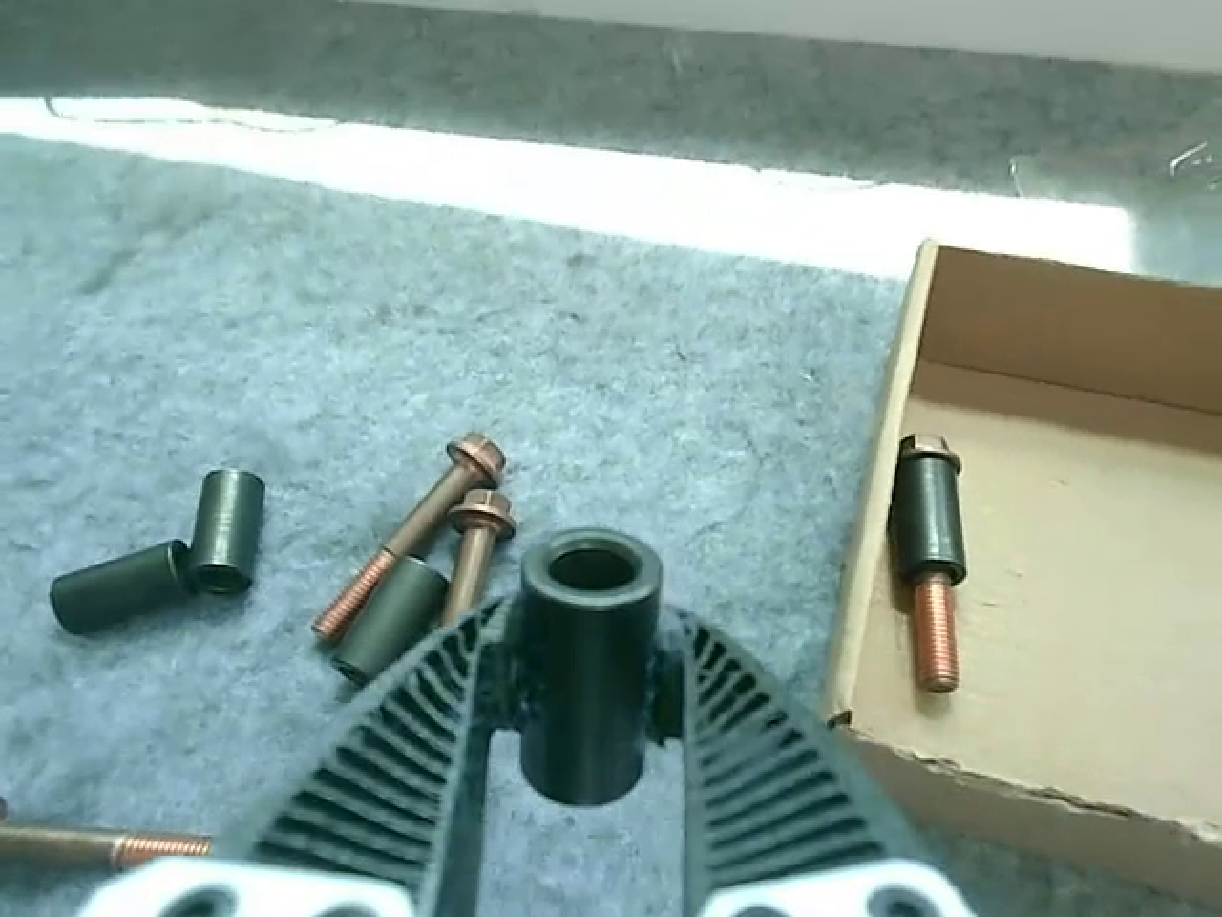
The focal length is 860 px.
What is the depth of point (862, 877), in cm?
7.3
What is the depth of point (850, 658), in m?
0.180
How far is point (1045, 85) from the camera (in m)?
0.387
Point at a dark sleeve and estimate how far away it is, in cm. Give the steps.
Location: (587, 711)
Opposite edges: (585, 805), (590, 528)
Size in the image = √((590 − 585)² + (805 − 528)²) = 277 px
Actual size ≈ 3.9 cm
Distance = focal length × actual size / size in the image = 860 × 3.9 / 277 = 12.1 cm
